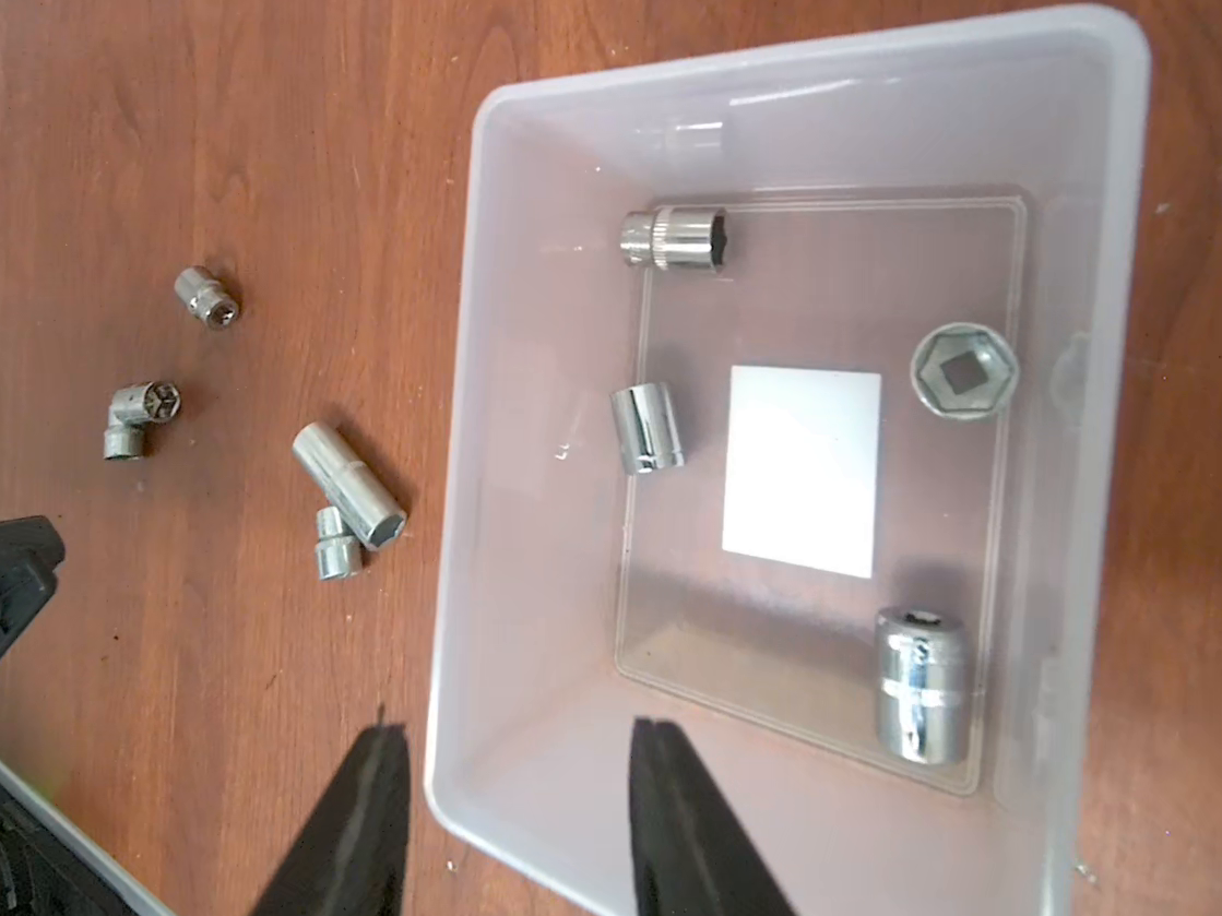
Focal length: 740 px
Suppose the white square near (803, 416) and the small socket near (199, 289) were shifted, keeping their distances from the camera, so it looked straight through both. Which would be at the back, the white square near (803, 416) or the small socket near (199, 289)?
The small socket.
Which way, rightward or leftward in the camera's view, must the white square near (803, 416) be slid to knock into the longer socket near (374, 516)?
Leftward.
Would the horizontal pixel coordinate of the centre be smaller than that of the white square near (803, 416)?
Yes.
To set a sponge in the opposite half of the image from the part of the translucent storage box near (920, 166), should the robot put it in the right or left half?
Left.
